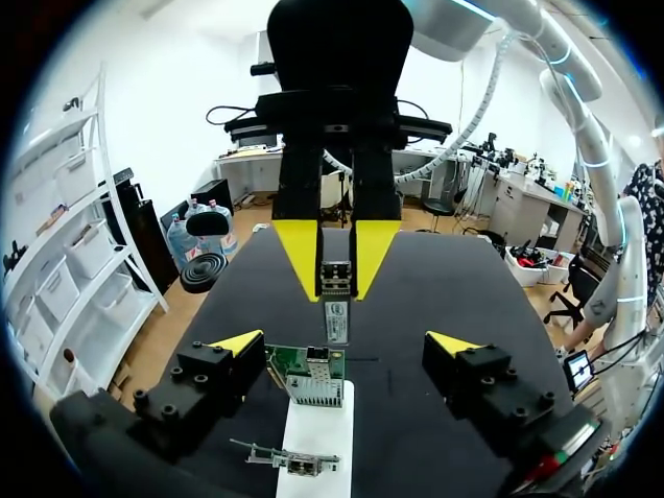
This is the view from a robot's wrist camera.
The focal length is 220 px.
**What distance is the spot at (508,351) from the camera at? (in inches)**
10 inches

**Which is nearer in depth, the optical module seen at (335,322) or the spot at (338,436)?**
The optical module seen at (335,322)

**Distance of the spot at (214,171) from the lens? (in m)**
2.38 metres

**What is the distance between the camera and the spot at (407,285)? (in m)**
0.41 metres

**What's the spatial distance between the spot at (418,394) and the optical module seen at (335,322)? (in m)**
0.22 metres

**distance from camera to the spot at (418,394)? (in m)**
0.23 metres

